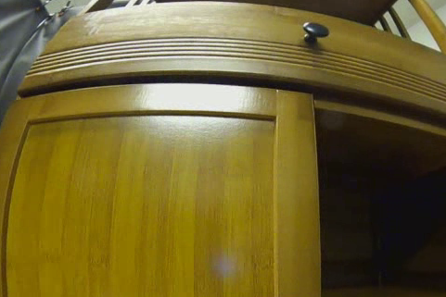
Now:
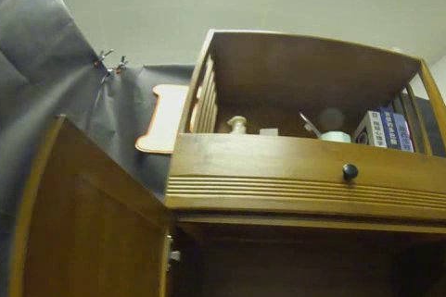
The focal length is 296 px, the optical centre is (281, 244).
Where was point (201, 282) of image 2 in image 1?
hidden
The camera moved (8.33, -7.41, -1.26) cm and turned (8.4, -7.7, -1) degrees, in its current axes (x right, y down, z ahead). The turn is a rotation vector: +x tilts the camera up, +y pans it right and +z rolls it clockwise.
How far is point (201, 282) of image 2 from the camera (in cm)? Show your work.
In image 1: hidden, so can't triangulate
Depth by eye ≈ 69.6 cm
